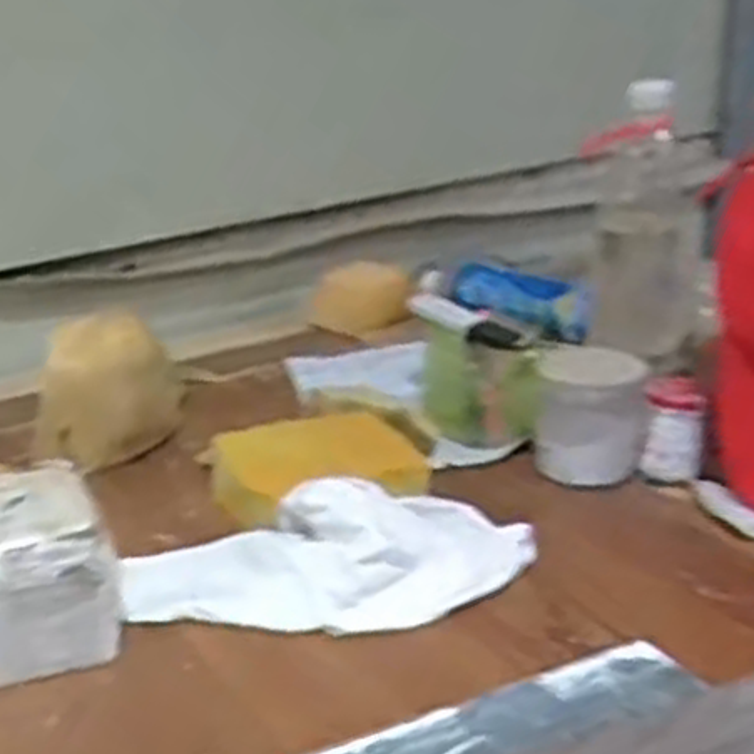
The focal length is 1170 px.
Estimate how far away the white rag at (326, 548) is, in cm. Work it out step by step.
Edges: (124, 559), (536, 556)
Real span ≈ 28.1 cm
Apparent span = √((536 - 124)² + (559 - 556)²) = 412 px
Depth = focal length · real span / apparent span = 1170 · 28.1 / 412 = 79.8 cm
